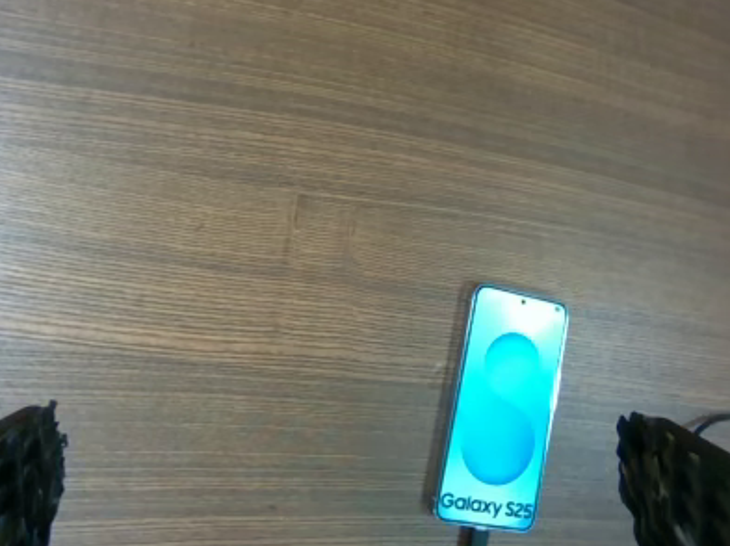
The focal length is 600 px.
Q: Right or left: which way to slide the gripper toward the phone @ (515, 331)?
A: The side of the gripper that the phone @ (515, 331) is on is the right.
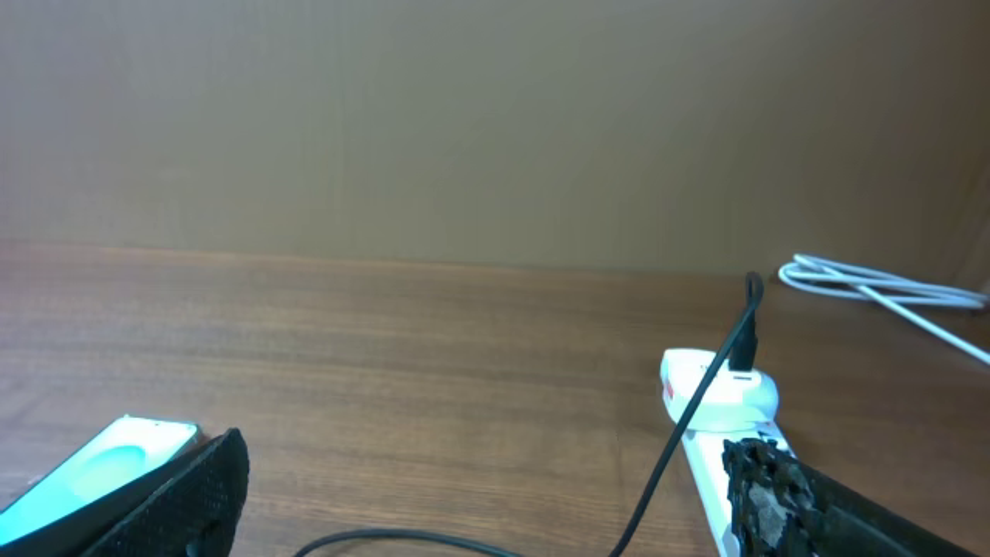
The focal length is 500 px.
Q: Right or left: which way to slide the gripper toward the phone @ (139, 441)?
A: The side of the gripper that the phone @ (139, 441) is on is the left.
